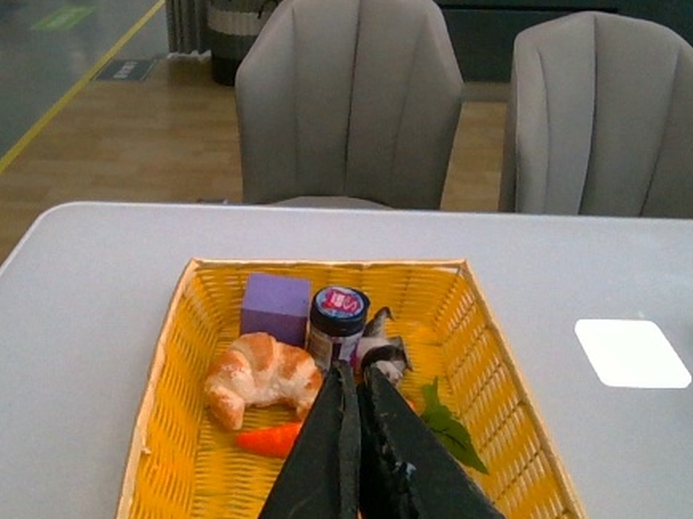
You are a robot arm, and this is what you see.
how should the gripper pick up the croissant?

gently, without squashing it

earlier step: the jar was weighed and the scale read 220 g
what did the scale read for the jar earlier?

220 g

closer one? the surface at x=398, y=88 / the yellow tray at x=157, y=470

The yellow tray at x=157, y=470.

depth from camera for the surface at x=328, y=225
Use cm. Round it.

83cm.

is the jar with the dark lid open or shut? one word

shut

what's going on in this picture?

a dark gripper is reaching over a yellow basket on a white table, with a croissant, a purple block, a jar and a few other things inside, and grey chairs behind.

